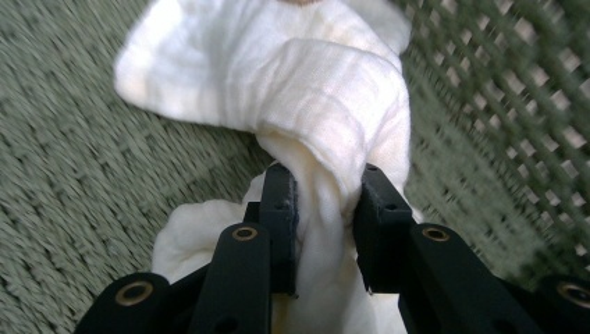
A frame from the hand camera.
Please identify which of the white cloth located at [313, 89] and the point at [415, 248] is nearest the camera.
point at [415, 248]
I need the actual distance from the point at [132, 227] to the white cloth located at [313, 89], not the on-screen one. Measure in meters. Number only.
0.098
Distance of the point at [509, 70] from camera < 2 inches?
no
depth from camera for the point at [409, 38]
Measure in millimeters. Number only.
141
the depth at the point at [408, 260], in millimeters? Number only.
73
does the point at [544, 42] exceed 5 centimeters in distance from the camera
yes
